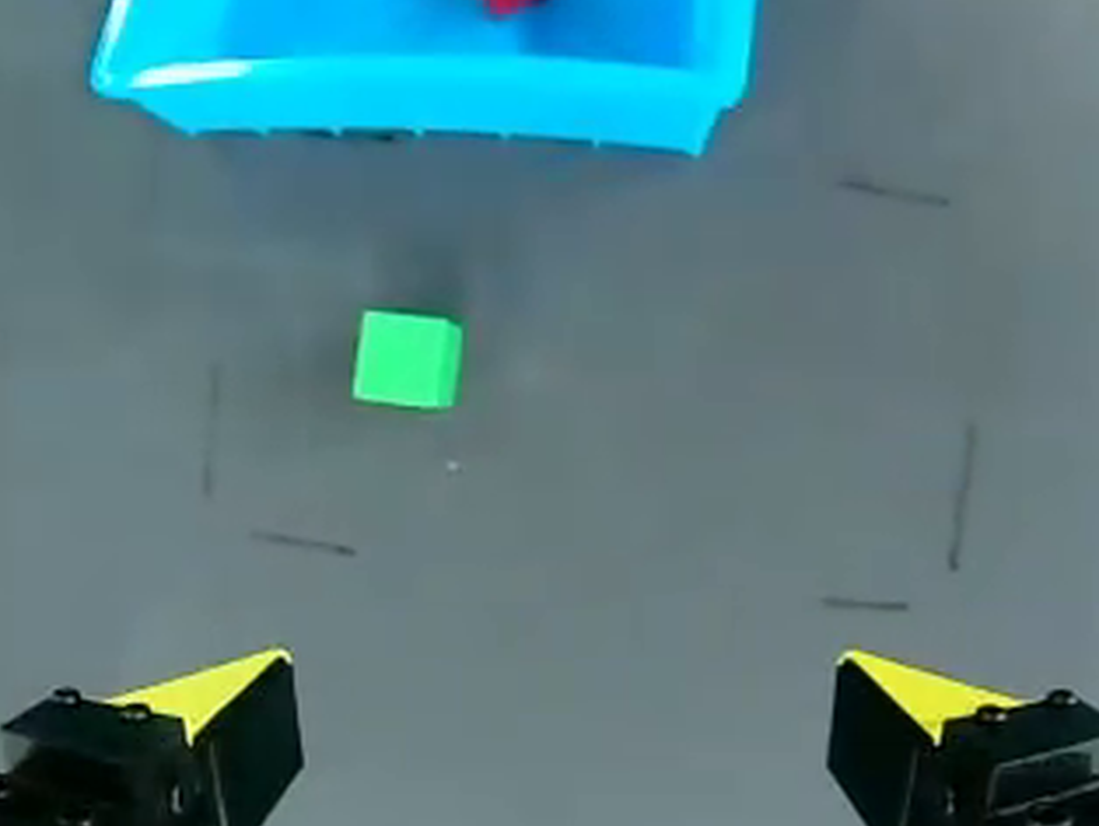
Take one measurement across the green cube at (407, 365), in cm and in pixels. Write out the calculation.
True size ≈ 3.1 cm
Edge pixels: (403, 407), (413, 317)
Apparent size = √((413 - 403)² + (407 - 317)²) = 91 px
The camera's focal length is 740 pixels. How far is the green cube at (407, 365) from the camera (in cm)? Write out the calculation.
Distance from the camera = focal length · true size / apparent size = 740 · 3.1 / 91 = 25.2 cm
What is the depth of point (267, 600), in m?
0.275
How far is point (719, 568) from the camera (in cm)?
26.9
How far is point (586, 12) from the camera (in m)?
0.267
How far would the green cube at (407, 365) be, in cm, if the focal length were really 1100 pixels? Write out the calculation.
Distance from the camera = focal length · true size / apparent size = 1100 · 3.1 / 91 = 37.5 cm
